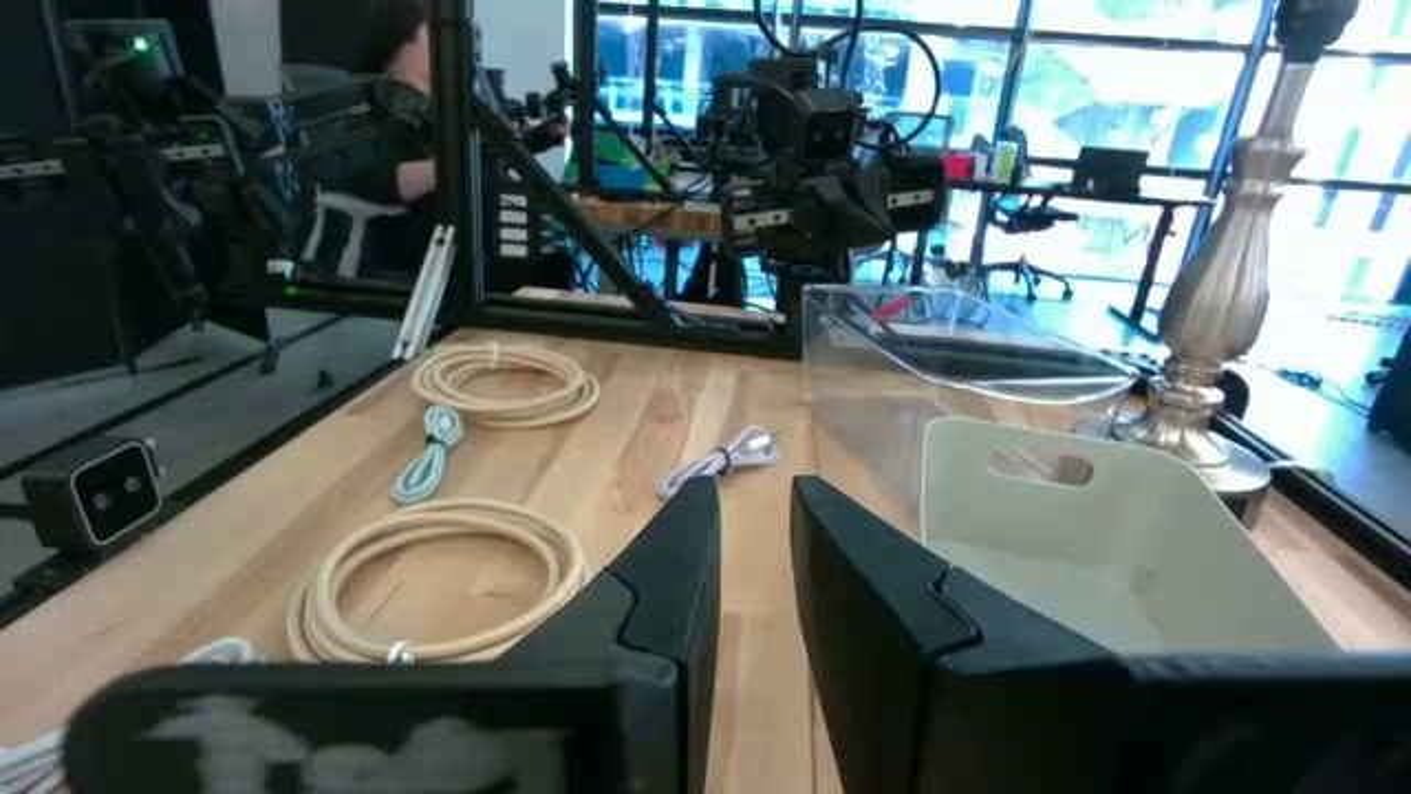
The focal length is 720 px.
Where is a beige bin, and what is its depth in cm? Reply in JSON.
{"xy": [1085, 521], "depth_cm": 41.0}
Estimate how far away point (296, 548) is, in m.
0.388
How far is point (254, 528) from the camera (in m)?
0.402
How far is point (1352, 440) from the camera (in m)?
2.792
